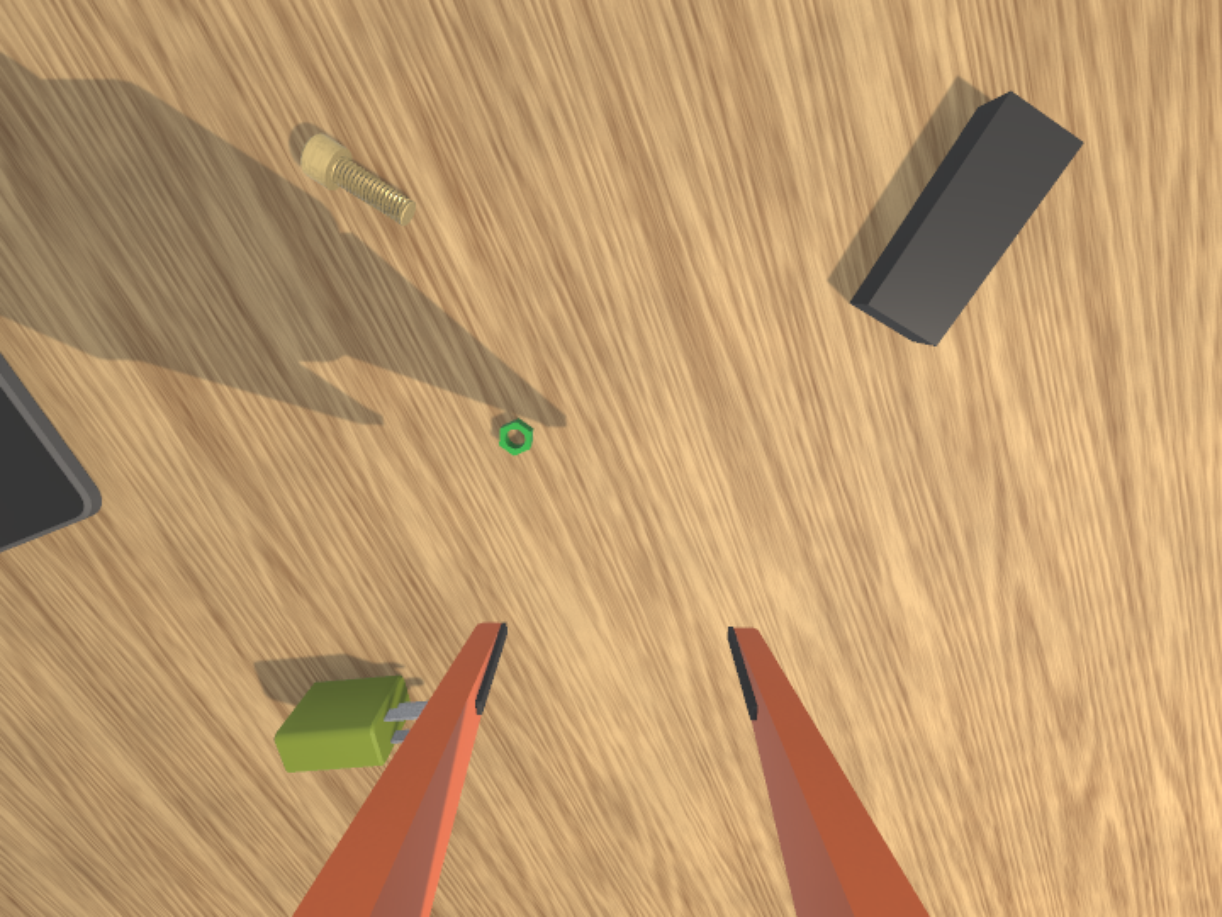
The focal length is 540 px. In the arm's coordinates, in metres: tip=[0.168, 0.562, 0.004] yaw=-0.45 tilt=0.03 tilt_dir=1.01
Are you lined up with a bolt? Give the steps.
Bolt: pixel (352, 177)
Where the gripper would land: (618, 507)
Offset right in the picture ≈ -0.095 m
Offset up in the picture ≈ 0.128 m
Picture right, in the arm's axes = (cos(yaw), sin(yaw)) = (cos(-0.45), sin(-0.45)) = (0.900, -0.435)
Picture up, in the arm's axes = (-sin(yaw), cos(yaw)) = (0.435, 0.900)
Move = offset right × picture right + offset up × picture up = -0.095 × (0.900, -0.435) + 0.128 × (0.435, 0.900) = (-0.030, 0.157) m
New position = tip + move = (0.168, 0.562) + (-0.030, 0.157) = (0.138, 0.719) m
Distance to move = √((-0.030)² + 0.157²) = 0.160 m
Lined up (within 0.02 m)? 0.160 ≥ 0.02, so no
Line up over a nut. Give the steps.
Nut: pixel (510, 444)
Where the gripper would land: (618, 507)
Offset right in the picture ≈ -0.046 m
Offset up in the picture ≈ 0.029 m
Picture right, in the arm's axes = (cos(yaw), sin(yaw)) = (cos(-0.45), sin(-0.45)) = (0.900, -0.435)
Picture up, in the arm's axes = (-sin(yaw), cos(yaw)) = (0.435, 0.900)
Move = offset right × picture right + offset up × picture up = -0.046 × (0.900, -0.435) + 0.029 × (0.435, 0.900) = (-0.029, 0.046) m
New position = tip + move = (0.168, 0.562) + (-0.029, 0.046) = (0.139, 0.608) m
Distance to move = √((-0.029)² + 0.046²) = 0.054 m
Lined up to begin with (within 0.02 m)? 0.054 ≥ 0.02, so no
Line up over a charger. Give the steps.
Charger: pixel (347, 724)
Where the gripper would land: (618, 507)
Offset right in the picture ≈ -0.118 m
Offset up in the picture ≈ -0.093 m
Picture right, in the arm's axes = (cos(yaw), sin(yaw)) = (cos(-0.45), sin(-0.45)) = (0.900, -0.435)
Picture up, in the arm's axes = (-sin(yaw), cos(yaw)) = (0.435, 0.900)
Move = offset right × picture right + offset up × picture up = -0.118 × (0.900, -0.435) + (-0.093) × (0.435, 0.900) = (-0.147, -0.032) m
New position = tip + move = (0.168, 0.562) + (-0.147, -0.032) = (0.021, 0.530) m
Distance to move = √((-0.147)² + (-0.032)²) = 0.150 m
Lined up to begin with (within 0.02 m)? 0.150 ≥ 0.02, so no
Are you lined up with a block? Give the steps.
Block: pixel (966, 218)
Where the gripper would land: (618, 507)
Offset right in the picture ≈ 0.118 m
Offset up in the picture ≈ 0.117 m
Picture right, in the arm's axes = (cos(yaw), sin(yaw)) = (cos(-0.45), sin(-0.45)) = (0.900, -0.435)
Picture up, in the arm's axes = (-sin(yaw), cos(yaw)) = (0.435, 0.900)
Move = offset right × picture right + offset up × picture up = 0.118 × (0.900, -0.435) + 0.117 × (0.435, 0.900) = (0.157, 0.054) m
New position = tip + move = (0.168, 0.562) + (0.157, 0.054) = (0.325, 0.616) m
Distance to move = √(0.157² + 0.054²) = 0.166 m
Lined up (within 0.02 m)? 0.166 ≥ 0.02, so no
